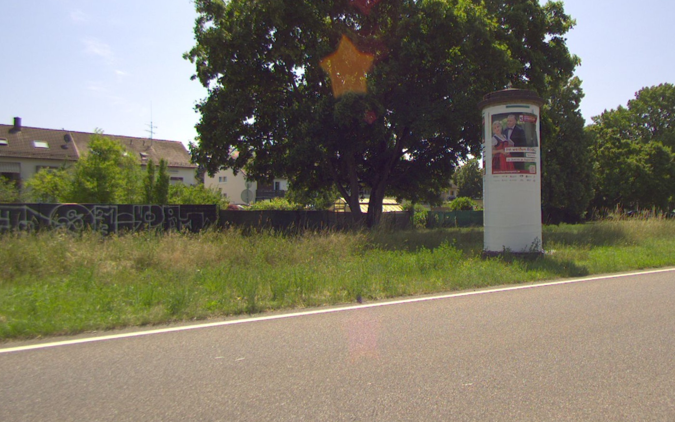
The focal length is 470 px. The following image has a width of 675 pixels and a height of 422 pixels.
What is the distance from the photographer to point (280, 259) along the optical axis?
10.00 m

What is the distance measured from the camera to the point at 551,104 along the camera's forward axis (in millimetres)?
42932

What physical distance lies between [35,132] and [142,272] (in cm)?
5221

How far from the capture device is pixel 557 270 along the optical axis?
9.20m

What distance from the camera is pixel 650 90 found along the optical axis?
6836 centimetres

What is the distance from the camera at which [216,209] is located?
29.5 m

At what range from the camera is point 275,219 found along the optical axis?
89.8 ft

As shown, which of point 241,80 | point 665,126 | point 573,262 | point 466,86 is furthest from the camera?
point 665,126

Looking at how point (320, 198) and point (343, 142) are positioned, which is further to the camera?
point (320, 198)

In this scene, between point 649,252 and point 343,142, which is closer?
point 649,252

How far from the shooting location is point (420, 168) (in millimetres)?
23141

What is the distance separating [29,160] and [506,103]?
167 ft

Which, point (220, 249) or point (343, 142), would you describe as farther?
point (343, 142)

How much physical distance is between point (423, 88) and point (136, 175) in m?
19.5

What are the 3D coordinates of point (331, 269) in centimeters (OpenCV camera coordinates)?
(-10, 106, 906)

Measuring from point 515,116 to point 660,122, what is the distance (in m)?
73.3

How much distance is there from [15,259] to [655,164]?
5986 centimetres

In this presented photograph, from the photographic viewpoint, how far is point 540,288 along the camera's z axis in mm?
7705

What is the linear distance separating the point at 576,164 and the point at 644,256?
3416cm

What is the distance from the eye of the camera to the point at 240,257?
9.83 m

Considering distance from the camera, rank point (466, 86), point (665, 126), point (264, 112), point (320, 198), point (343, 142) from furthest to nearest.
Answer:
point (665, 126) > point (320, 198) > point (264, 112) > point (343, 142) > point (466, 86)

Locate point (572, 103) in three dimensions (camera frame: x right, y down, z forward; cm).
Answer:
(2240, -980, 4317)

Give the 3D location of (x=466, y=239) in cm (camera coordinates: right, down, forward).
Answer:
(414, 88, 1493)
